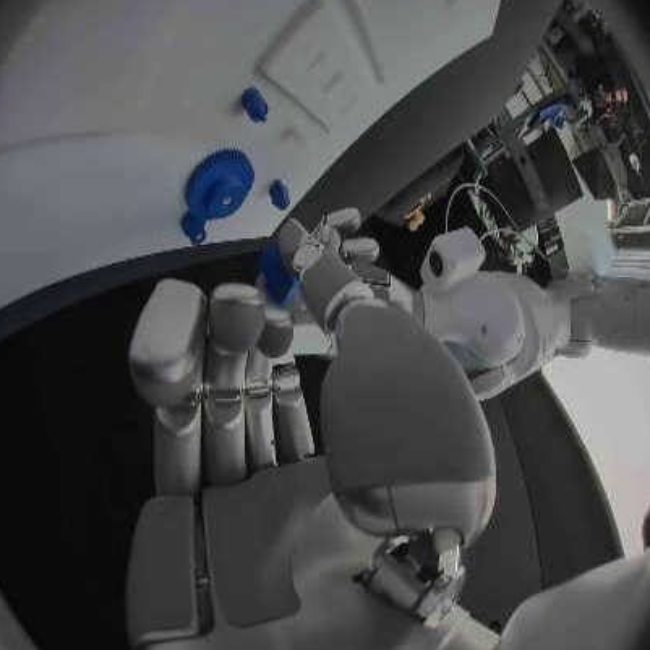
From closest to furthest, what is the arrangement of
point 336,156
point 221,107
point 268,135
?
point 221,107
point 268,135
point 336,156

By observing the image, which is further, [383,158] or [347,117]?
[383,158]

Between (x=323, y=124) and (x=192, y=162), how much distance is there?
0.123 meters

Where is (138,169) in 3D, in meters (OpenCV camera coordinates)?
(-0.120, -0.084, 0.097)

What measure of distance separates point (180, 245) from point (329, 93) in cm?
19.0

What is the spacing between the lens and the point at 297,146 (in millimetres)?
192

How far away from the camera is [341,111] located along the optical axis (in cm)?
17.3

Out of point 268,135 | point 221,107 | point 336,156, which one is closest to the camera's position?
point 221,107

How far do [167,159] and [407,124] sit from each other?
0.319 m

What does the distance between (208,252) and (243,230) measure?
0.176 ft

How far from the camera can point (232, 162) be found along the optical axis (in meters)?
0.145

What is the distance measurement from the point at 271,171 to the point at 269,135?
46 mm

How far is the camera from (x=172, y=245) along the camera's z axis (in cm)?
19.0

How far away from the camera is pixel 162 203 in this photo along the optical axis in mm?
137

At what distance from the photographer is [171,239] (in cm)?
18.0

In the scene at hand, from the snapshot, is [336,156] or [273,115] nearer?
[273,115]

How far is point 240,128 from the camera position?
0.132 meters

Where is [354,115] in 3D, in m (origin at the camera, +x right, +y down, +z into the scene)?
(0.033, -0.176, 0.191)

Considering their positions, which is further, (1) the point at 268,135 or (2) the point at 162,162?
(1) the point at 268,135

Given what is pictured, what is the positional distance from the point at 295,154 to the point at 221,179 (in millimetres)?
90

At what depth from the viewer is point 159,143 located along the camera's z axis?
0.313 ft

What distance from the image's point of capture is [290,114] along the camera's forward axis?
0.148 metres

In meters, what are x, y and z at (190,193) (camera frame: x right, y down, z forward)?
(-0.105, -0.085, 0.142)
